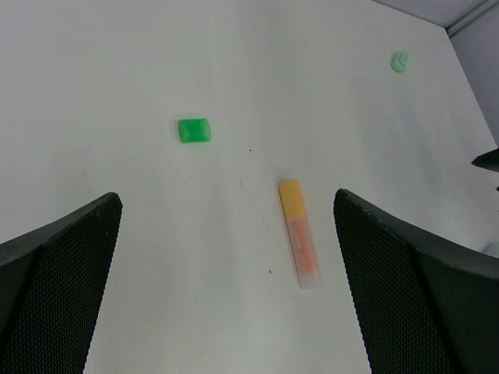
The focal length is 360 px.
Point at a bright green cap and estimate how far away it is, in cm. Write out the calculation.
Pixel: (193, 129)
Opposite edges: (178, 131), (210, 129)
Size in the image = √((210 - 178)² + (131 - 129)²) = 32 px
True size ≈ 3.4 cm
Depth = focal length × true size / size in the image = 360 × 3.4 / 32 = 38.2 cm
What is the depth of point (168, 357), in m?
0.299
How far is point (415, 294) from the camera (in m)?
0.084
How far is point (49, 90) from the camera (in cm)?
34.6
